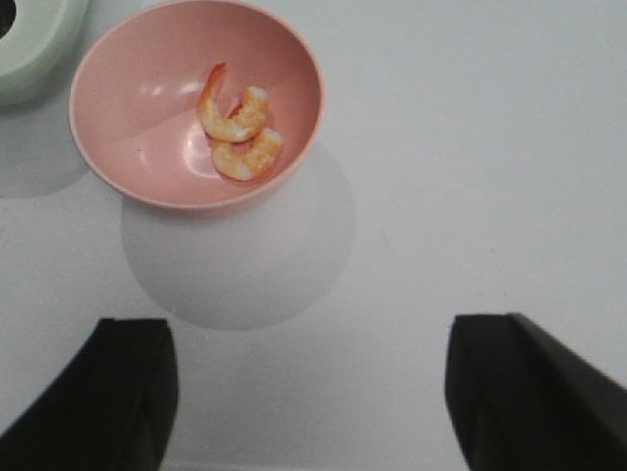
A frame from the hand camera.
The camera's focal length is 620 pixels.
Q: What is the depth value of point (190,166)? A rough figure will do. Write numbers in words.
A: three hundred sixty-four millimetres
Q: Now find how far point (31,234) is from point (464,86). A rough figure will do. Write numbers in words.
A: two hundred eighty-three millimetres
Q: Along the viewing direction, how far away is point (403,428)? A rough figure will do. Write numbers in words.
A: three hundred twenty-six millimetres
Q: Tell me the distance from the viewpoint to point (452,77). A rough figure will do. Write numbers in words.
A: four hundred nine millimetres
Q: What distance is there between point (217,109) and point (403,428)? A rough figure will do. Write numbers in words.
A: two hundred six millimetres
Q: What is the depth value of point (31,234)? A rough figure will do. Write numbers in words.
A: three hundred fifty-seven millimetres
